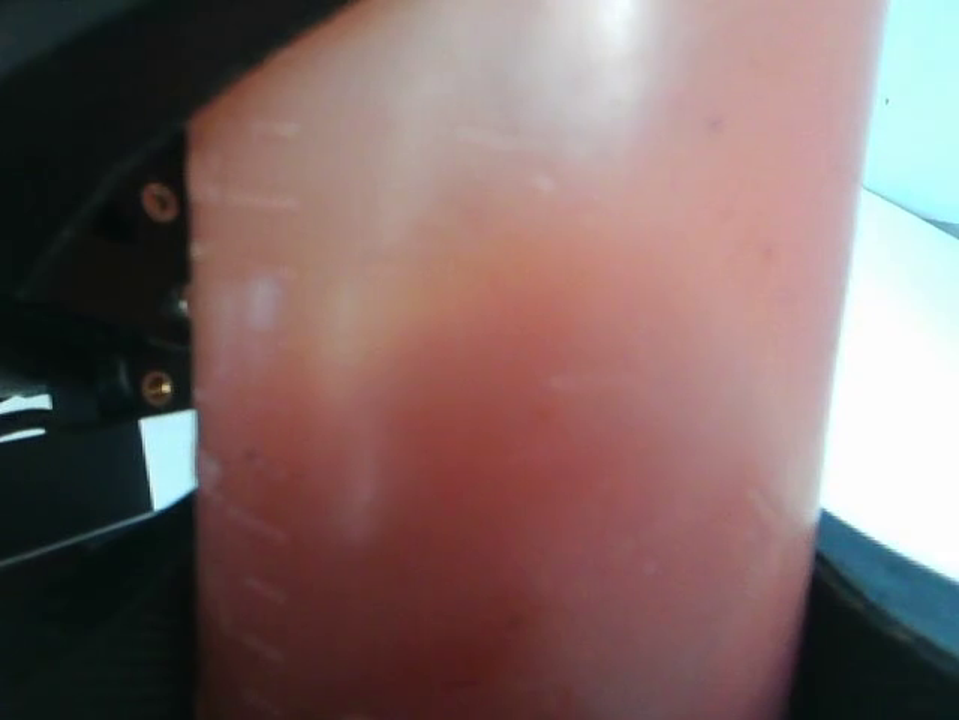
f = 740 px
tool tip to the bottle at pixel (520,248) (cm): 6.8
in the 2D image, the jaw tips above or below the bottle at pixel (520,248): below
